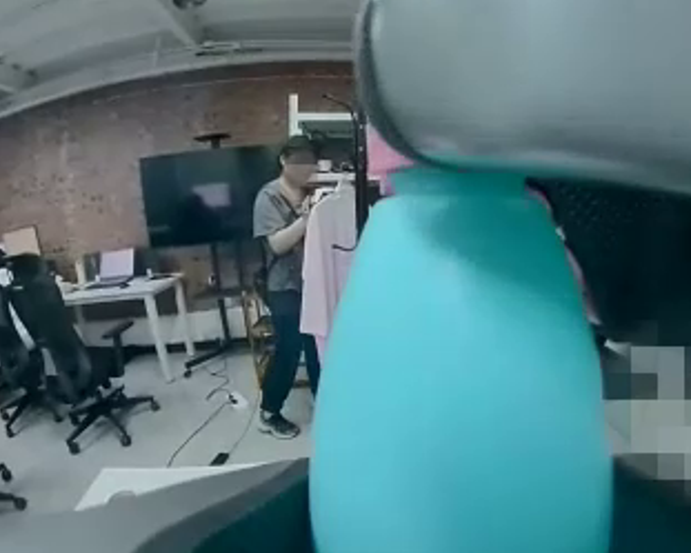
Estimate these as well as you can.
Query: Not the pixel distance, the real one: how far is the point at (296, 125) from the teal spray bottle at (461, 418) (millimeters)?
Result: 2638
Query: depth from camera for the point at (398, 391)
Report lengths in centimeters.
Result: 5.3
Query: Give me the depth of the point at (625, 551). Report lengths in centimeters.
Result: 4.1
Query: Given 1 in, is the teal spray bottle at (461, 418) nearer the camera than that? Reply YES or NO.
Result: NO
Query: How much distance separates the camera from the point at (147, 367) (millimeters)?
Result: 2963
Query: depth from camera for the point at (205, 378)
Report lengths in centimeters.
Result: 266.9
